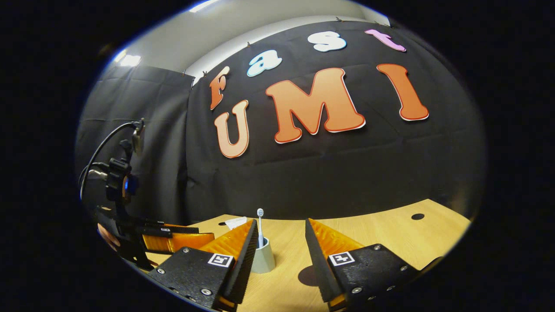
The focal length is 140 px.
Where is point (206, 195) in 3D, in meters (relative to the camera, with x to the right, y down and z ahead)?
(-0.501, 0.313, 0.855)

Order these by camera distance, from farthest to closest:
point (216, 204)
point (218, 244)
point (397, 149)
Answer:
point (216, 204) → point (397, 149) → point (218, 244)

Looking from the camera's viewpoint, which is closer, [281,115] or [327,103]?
[327,103]

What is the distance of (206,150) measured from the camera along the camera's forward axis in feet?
2.932

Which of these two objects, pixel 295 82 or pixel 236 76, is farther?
pixel 236 76

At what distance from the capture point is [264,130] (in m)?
0.632

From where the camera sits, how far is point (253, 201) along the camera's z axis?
680mm

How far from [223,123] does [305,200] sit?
68.2 cm

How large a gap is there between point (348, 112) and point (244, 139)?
20.10 inches

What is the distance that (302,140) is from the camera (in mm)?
537

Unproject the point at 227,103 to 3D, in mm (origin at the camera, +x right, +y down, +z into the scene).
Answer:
(-310, -373, 778)

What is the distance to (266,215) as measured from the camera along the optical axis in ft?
2.074

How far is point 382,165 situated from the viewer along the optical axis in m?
0.381

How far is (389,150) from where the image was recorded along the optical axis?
362 millimetres

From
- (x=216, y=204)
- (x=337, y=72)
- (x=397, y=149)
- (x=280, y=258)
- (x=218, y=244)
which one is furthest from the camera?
(x=216, y=204)

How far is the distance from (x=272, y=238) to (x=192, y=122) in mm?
1036

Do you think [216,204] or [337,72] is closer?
[337,72]

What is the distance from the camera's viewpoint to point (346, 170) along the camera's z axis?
453mm

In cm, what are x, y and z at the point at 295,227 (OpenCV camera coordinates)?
(6.8, 31.2, 47.0)

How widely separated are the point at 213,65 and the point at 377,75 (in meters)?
1.332

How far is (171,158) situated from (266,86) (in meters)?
0.822

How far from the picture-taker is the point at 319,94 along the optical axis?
1.575 feet

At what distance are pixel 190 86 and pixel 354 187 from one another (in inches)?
61.95
